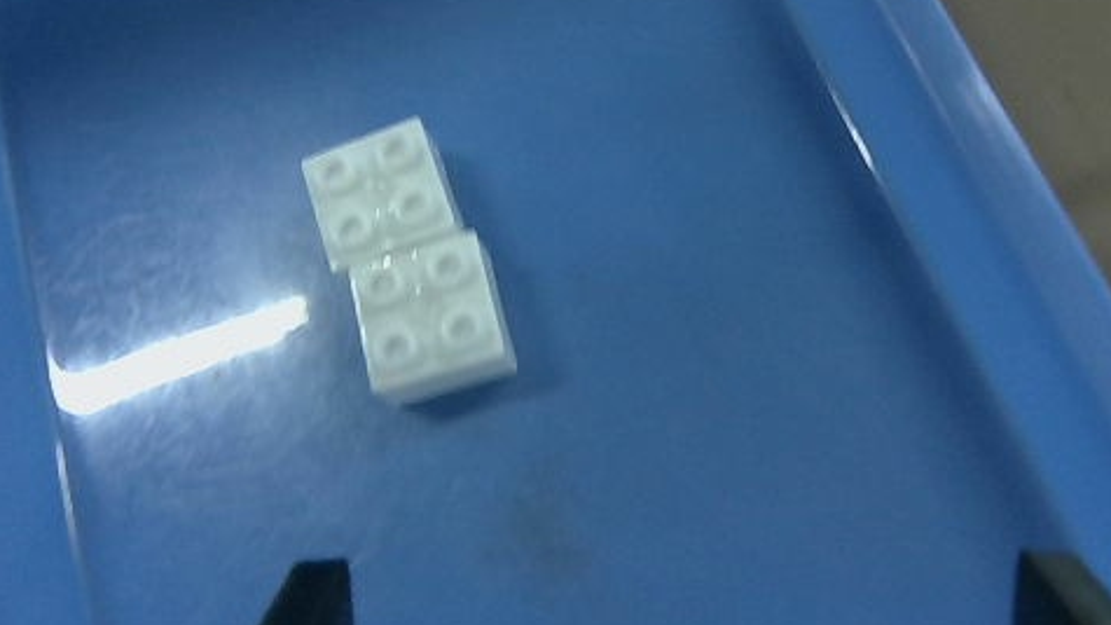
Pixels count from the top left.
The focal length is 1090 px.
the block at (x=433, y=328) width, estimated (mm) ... 32
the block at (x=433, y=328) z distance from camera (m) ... 0.253
